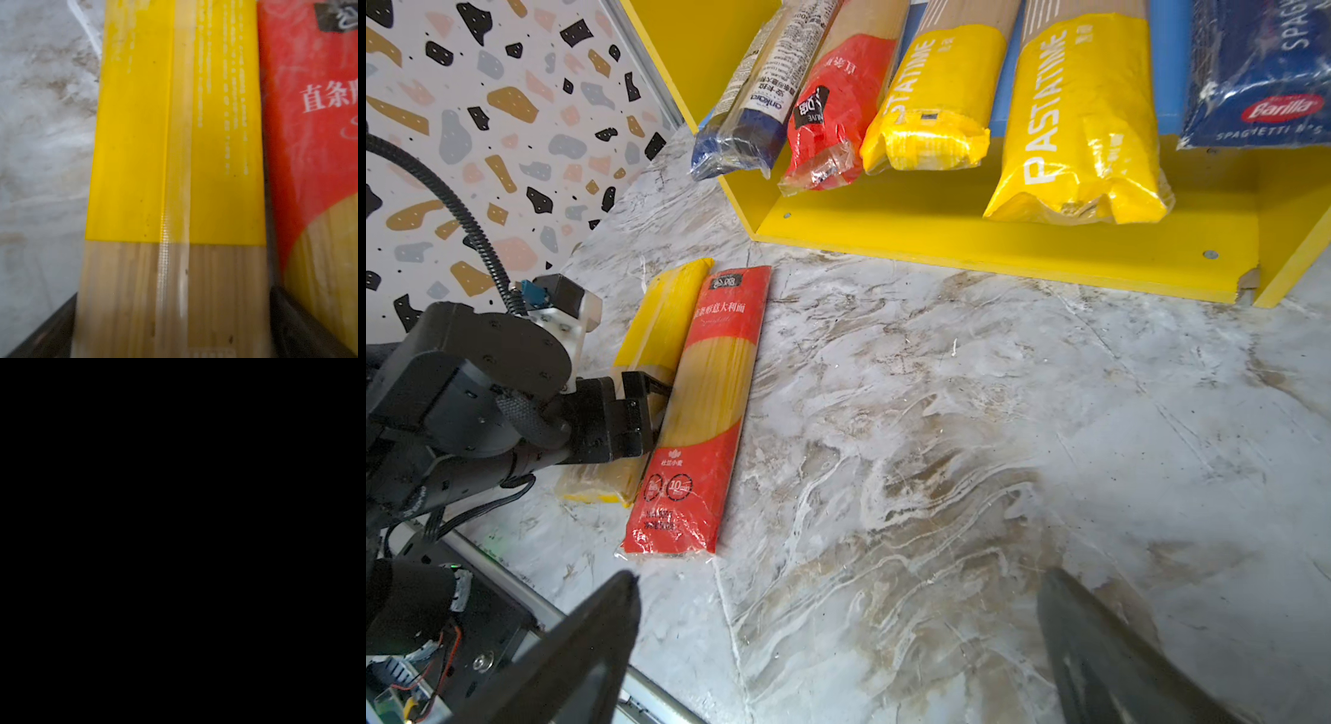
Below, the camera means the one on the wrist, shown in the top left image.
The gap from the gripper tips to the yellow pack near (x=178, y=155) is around 2.5in.
